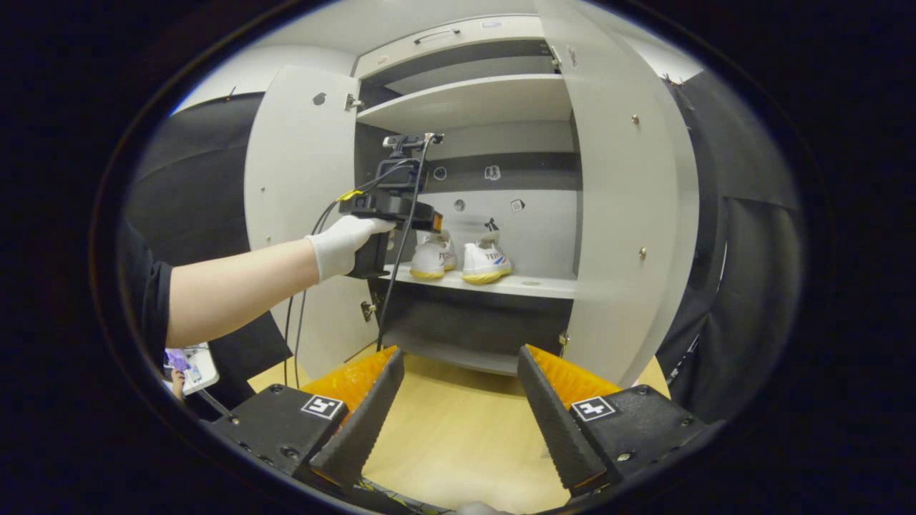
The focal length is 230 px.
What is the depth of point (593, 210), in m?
0.239
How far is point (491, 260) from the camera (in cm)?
38.3
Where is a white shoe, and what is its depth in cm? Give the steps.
Location: (434, 262)
Edge pixels: (412, 259), (453, 252)
Size in pixels = √((453 − 412)² + (259 − 252)²) = 42 px
Actual size ≈ 7.9 cm
Depth = focal length × actual size ÷ size in pixels = 230 × 7.9 ÷ 42 = 43.3 cm
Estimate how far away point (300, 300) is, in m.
0.339
